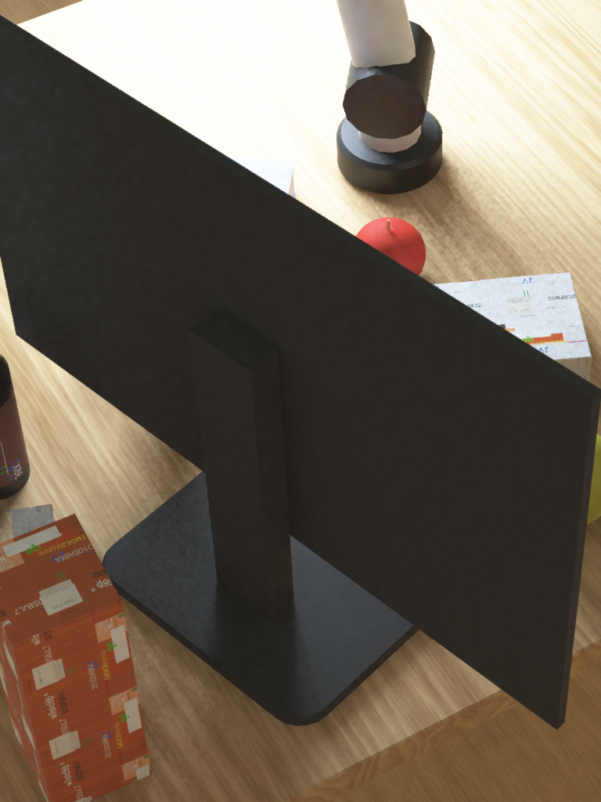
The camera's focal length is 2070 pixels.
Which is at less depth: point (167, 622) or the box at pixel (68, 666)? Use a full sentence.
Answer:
Point (167, 622) and the box at pixel (68, 666) differ in depth, and the closer of them is the box at pixel (68, 666).
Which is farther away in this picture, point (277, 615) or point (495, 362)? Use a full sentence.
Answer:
Of point (277, 615) and point (495, 362), the one with the larger depth is point (277, 615).
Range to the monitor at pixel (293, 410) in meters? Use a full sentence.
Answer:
The distance from the camera to the monitor at pixel (293, 410) is 1.35 m.
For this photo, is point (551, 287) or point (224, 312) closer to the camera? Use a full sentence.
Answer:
Checking point (551, 287) against point (224, 312), the one with less depth is point (224, 312).
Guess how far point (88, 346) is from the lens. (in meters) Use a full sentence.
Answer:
The photo places point (88, 346) at a depth of 1.52 m.
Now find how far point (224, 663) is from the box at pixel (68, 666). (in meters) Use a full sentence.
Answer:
The vector from the box at pixel (68, 666) to point (224, 663) has a length of 0.20 m.
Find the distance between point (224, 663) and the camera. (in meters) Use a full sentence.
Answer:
Measured from the camera, point (224, 663) is 1.48 m away.
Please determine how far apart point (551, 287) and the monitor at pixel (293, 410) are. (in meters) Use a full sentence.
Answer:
distance from point (551, 287) to the monitor at pixel (293, 410) is roughly 0.40 m
